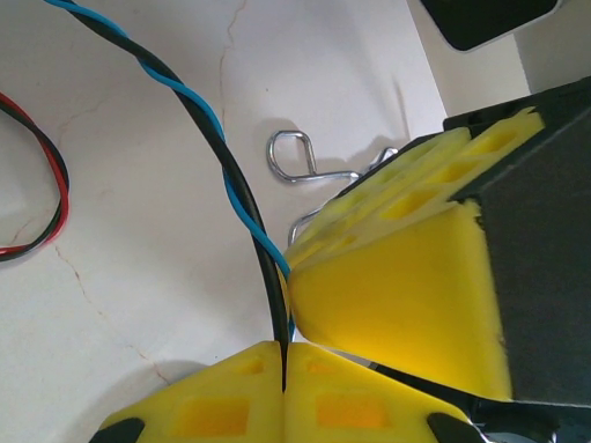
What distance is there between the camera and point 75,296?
8.88 inches

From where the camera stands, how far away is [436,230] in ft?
0.251

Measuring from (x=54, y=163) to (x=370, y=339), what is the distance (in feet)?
0.635

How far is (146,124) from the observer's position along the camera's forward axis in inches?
10.26

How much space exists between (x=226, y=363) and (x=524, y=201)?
0.059 meters

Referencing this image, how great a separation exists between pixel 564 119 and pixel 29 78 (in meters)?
0.232

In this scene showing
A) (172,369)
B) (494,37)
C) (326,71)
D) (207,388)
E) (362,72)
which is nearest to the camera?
(207,388)

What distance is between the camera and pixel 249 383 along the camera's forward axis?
0.076 meters

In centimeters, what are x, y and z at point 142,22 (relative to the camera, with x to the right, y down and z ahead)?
(-9.2, -12.0, 26.4)

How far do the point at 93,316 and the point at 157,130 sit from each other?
0.363 feet

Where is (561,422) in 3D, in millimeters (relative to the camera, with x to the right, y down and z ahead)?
(174, 132, 309)

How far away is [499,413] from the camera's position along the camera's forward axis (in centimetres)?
33.6

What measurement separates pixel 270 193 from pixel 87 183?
129 mm

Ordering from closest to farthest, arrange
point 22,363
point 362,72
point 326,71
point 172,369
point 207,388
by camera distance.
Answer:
point 207,388, point 22,363, point 172,369, point 326,71, point 362,72

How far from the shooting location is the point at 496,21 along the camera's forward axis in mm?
120

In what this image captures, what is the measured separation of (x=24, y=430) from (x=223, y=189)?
16.6 cm

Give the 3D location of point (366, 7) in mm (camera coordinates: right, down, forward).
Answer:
(69, -209, 435)

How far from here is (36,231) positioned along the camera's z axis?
0.215 metres

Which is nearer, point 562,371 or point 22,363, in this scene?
point 562,371

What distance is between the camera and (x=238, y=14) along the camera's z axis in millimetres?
318

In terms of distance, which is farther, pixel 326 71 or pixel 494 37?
pixel 326 71

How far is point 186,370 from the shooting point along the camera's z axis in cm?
26.7

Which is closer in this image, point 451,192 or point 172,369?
point 451,192
